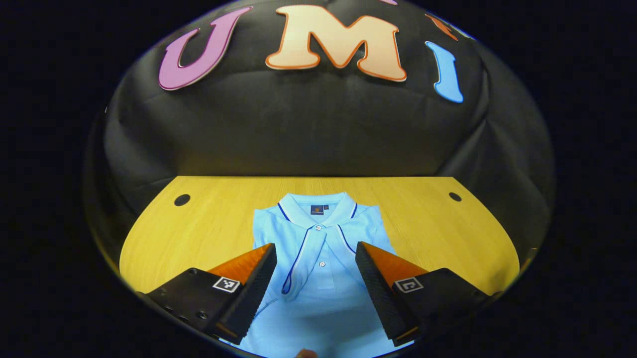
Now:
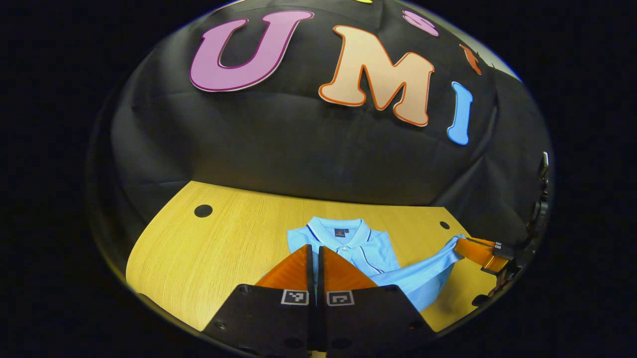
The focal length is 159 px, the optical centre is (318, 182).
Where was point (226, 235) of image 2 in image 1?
[198, 220]
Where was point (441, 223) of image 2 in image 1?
[450, 194]
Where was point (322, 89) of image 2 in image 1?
[269, 59]
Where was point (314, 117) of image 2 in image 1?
[270, 87]
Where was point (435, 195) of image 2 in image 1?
[440, 164]
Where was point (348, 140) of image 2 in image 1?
[312, 105]
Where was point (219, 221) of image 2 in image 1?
[194, 207]
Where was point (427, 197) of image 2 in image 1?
[431, 166]
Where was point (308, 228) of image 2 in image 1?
[278, 207]
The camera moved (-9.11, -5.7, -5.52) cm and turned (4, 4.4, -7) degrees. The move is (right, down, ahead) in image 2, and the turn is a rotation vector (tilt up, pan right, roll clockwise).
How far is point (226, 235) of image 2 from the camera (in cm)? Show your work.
In image 1: (198, 220)
Lens distortion: too large to triangulate
Depth by eye ~ 29.5 cm
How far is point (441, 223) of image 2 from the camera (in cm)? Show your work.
In image 1: (450, 194)
Lens distortion: too large to triangulate
Depth by eye ~ 46.6 cm
